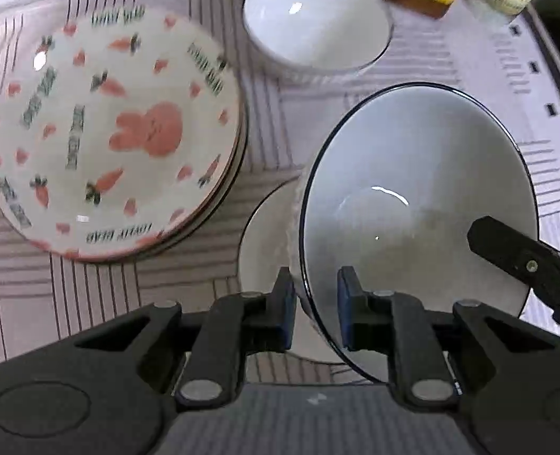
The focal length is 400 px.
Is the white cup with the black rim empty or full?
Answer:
The cup looks empty.
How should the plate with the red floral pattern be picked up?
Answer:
Grip it gently by the rim.
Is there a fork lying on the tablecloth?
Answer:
No, none is visible.
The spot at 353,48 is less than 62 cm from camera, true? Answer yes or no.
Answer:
yes
